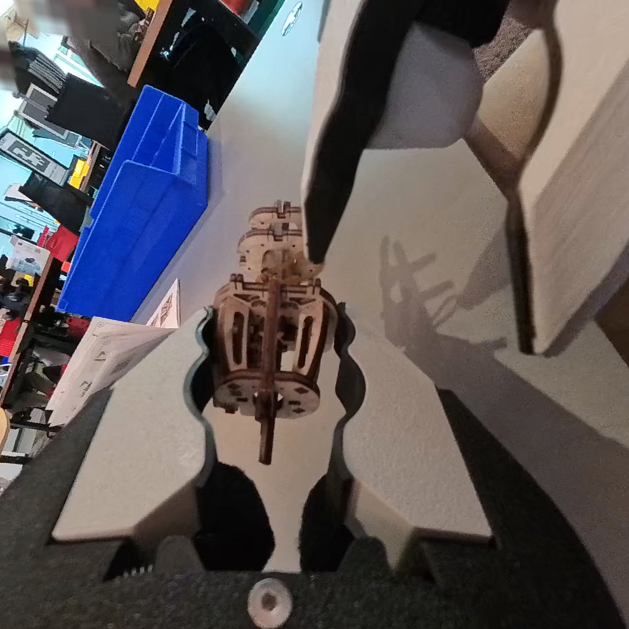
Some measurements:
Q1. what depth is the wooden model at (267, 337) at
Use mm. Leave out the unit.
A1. 110

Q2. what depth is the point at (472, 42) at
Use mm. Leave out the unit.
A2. 126

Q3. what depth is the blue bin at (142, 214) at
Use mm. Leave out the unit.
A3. 438

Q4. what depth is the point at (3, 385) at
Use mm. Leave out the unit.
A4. 3576

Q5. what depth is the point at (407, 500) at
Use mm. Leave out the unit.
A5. 66

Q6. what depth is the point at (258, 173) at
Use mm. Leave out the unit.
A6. 367

